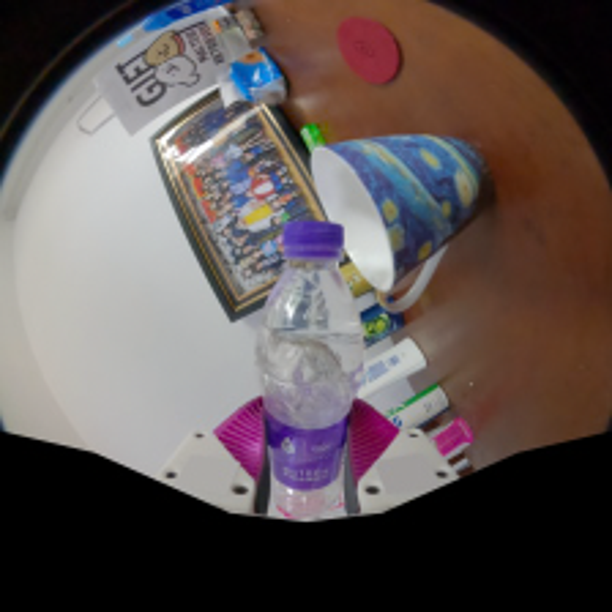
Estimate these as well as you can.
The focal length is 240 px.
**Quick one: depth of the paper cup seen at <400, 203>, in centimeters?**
9.0 centimeters

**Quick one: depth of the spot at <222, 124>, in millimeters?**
441 millimeters

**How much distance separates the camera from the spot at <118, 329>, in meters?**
0.597 meters

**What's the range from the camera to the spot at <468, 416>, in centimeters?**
29.6 centimeters

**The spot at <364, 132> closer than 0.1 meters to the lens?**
no

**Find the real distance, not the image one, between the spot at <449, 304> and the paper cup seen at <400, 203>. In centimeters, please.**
21.8 centimeters

